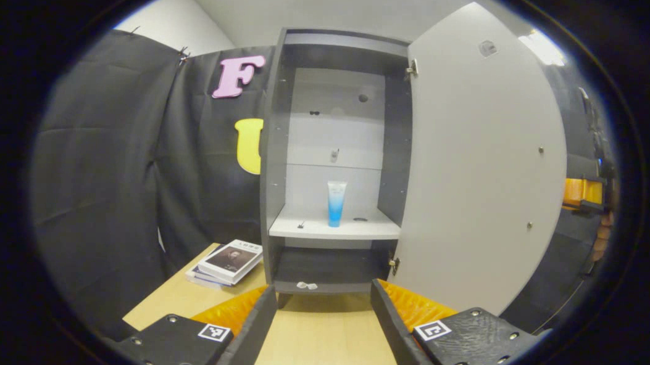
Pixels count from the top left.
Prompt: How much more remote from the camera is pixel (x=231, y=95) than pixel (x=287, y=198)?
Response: about 178 millimeters

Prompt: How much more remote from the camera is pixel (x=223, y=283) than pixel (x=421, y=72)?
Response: about 198 millimeters

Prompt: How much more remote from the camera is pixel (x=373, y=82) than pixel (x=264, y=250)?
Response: about 256 millimeters

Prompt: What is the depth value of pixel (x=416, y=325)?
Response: about 70 millimeters

